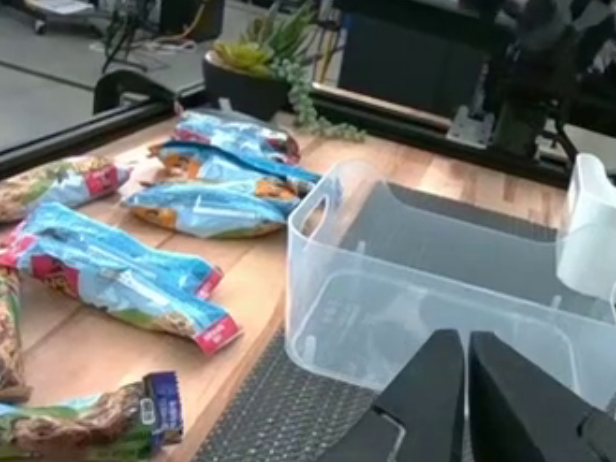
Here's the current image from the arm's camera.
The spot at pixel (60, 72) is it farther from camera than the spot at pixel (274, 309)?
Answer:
Yes.
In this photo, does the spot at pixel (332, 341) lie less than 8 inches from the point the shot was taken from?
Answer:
No.
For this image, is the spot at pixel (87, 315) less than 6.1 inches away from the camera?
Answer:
No.
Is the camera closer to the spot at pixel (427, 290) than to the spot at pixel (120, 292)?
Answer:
Yes.
